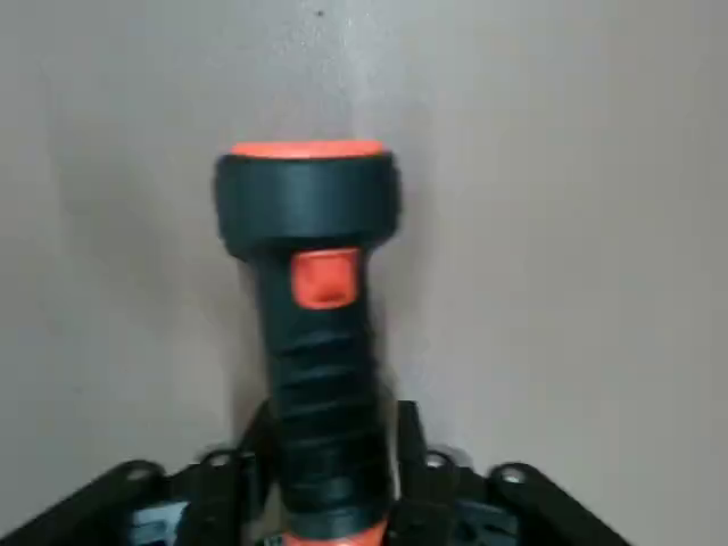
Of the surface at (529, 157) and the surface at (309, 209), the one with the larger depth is the surface at (529, 157).
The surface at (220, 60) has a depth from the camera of 156 mm.
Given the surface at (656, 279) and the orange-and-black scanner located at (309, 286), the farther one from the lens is the surface at (656, 279).
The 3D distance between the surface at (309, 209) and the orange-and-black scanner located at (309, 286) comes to 19 mm.
